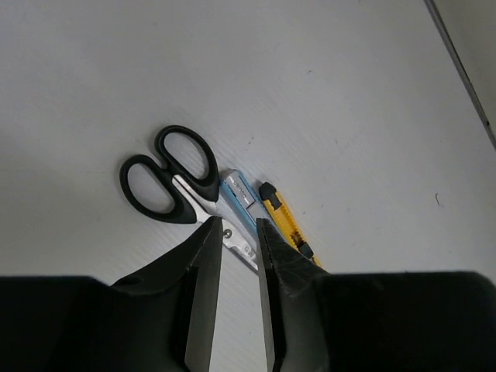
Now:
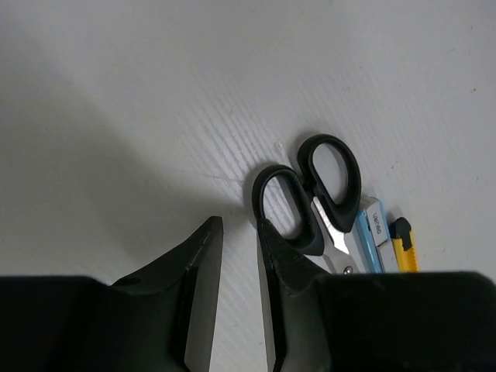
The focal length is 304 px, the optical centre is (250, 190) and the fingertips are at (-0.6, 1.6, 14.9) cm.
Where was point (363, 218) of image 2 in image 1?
[226, 186]
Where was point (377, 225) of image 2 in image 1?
[241, 190]
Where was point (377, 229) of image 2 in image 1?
[241, 194]
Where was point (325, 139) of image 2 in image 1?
[171, 128]
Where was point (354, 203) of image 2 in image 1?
[214, 176]
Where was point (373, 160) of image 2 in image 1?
[227, 139]
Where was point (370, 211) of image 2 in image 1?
[230, 180]
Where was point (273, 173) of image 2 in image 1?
[131, 161]
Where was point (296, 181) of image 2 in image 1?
[153, 164]
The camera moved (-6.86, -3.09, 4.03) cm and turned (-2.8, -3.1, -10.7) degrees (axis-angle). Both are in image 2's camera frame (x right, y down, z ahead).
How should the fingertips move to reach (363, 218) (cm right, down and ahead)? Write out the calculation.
Match in image 1: (226, 186)
Lens distortion: small
Without the rotation = (226, 186) rotated by (2.8, 3.1, 10.7) degrees = (245, 168)
Disparity in x = 245 - 363 = -118 px
Pixels from centre = 245 - 250 = -5 px
Depth = (focal length * move right - pixels from centre * move ahead) / disparity = (304 * (-6.86) - (-5) * 4.03) / (-118) = (-2085.44 - (-20.15)) / (-118) = -2065.29 / (-118) = 17.5 cm
Right of the camera = (x - centre x) * depth / focal length = (363 - 250) * 17.5 / 304 = 6.5 cm
Down from the camera = (y - centre y) * depth / focal length = (218 - 190) * 17.5 / 304 = 1.6 cm
Offset = (right, down, depth) - fingertips = (6.5, 1.6, 17.5) - (-0.6, 1.6, 14.9) = (7.1, 0.0, 2.6) cm
Between the fingers? no
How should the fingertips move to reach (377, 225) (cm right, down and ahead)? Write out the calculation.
Match in image 1: (241, 190)
Lens distortion: small
Without the rotation = (241, 190) rotated by (2.8, 3.1, 10.7) degrees = (259, 175)
Disparity in x = 259 - 377 = -118 px
Pixels from centre = 259 - 250 = 9 px
Depth = (focal length * move right - pixels from centre * move ahead) / disparity = (304 * (-6.86) - 9 * 4.03) / (-118) = (-2085.44 - 36.27) / (-118) = -2121.71 / (-118) = 18.0 cm
Right of the camera = (x - centre x) * depth / focal length = (377 - 250) * 18.0 / 304 = 7.5 cm
Down from the camera = (y - centre y) * depth / focal length = (225 - 190) * 18.0 / 304 = 2.1 cm
Offset = (right, down, depth) - fingertips = (7.5, 2.1, 18.0) - (-0.6, 1.6, 14.9) = (8.1, 0.5, 3.1) cm
Between the fingers? no
